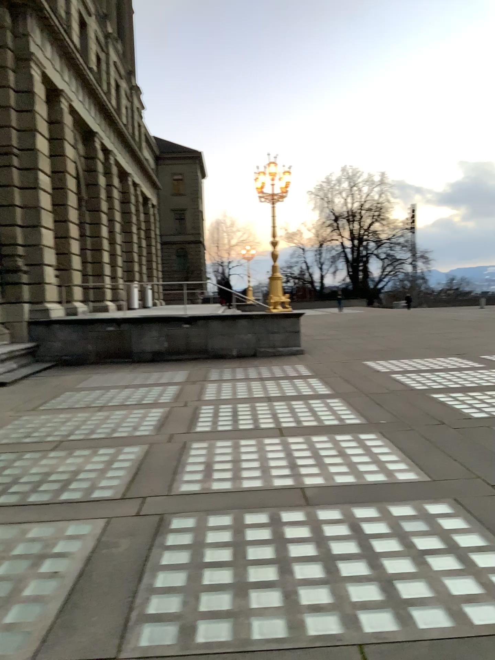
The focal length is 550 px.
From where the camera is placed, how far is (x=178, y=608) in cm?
291

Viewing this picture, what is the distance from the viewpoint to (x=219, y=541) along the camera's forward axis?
11.9 ft

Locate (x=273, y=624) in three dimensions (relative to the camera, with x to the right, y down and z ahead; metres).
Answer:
(0.13, 1.48, 2.71)

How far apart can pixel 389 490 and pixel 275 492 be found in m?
0.91

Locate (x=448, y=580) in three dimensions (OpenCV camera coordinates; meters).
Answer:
(1.12, 1.43, 3.07)

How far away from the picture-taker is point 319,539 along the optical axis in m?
3.61

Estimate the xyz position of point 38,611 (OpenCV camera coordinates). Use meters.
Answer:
(-1.10, 1.53, 2.92)

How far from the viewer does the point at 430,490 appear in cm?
438

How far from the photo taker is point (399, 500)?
13.8ft

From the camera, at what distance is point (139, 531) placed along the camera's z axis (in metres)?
3.88

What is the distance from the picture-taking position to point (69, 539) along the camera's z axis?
379 cm

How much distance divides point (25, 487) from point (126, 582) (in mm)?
2142

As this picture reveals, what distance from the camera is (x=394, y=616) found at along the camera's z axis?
9.01 feet

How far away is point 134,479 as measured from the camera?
4.93 m
